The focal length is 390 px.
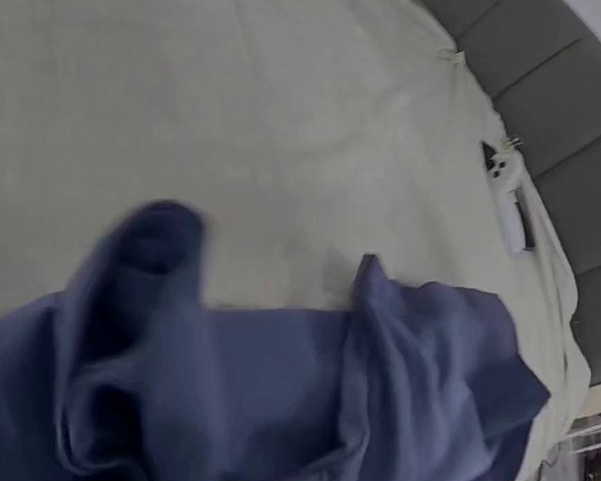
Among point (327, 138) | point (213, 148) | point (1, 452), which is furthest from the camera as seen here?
point (327, 138)

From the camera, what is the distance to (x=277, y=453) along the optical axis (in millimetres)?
155

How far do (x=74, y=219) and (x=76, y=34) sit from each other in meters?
0.127

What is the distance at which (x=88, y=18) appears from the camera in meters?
0.196

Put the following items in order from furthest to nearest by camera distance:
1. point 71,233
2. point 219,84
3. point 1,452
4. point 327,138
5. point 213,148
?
1. point 327,138
2. point 219,84
3. point 213,148
4. point 71,233
5. point 1,452

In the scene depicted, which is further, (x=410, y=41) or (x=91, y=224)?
(x=410, y=41)

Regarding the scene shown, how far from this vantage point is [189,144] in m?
0.196

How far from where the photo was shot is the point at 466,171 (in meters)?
0.444

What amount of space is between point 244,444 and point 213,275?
7.5 cm

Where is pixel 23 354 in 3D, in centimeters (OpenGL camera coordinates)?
(-8.4, -3.4, -9.4)

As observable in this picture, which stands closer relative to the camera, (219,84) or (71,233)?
(71,233)

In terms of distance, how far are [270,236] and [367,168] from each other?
0.127m

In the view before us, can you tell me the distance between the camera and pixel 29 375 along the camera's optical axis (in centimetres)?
9.4

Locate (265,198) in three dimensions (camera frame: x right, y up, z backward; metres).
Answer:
(-0.018, 0.023, -0.214)

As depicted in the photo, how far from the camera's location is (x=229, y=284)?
0.174 metres

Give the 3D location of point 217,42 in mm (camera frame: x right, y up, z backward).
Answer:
(-49, 144, -259)

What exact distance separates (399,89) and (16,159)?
0.394m

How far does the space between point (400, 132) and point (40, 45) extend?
0.306 metres

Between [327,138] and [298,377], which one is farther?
[327,138]

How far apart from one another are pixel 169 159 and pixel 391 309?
0.482ft

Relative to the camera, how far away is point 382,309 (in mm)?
216

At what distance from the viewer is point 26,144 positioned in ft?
0.449

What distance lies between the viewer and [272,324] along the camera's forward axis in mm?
178
